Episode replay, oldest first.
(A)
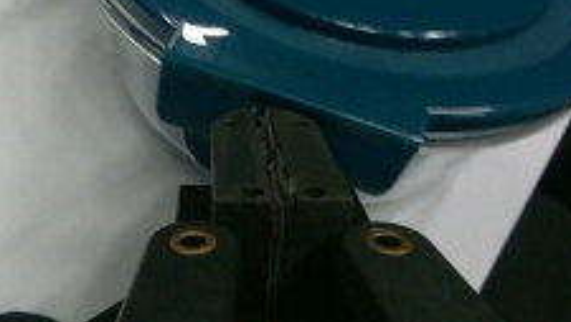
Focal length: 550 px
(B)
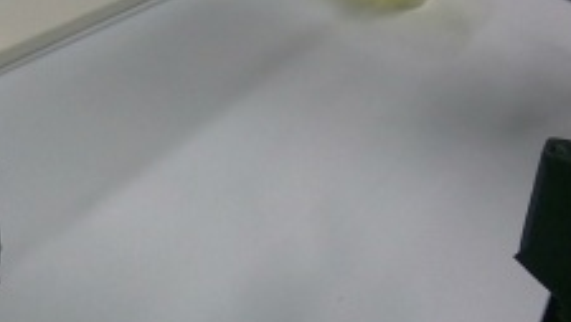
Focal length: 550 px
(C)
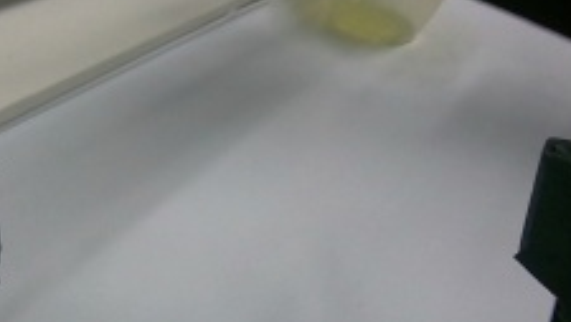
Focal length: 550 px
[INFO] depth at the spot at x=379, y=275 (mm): 255
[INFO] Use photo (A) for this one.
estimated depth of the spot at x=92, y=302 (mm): 137
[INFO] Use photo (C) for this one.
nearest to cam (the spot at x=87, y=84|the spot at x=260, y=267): spot at x=260, y=267
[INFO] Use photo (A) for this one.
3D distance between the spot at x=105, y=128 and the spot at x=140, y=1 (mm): 82
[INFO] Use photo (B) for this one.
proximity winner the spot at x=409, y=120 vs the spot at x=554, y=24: spot at x=409, y=120
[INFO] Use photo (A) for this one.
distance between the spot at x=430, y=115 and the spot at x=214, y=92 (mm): 36
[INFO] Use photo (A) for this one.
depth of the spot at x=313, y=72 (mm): 95
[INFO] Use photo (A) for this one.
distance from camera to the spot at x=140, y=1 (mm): 93
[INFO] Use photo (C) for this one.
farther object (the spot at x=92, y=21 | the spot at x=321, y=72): spot at x=321, y=72
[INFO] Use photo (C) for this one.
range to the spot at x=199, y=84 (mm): 329
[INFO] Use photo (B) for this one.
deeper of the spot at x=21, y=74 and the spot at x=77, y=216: spot at x=21, y=74
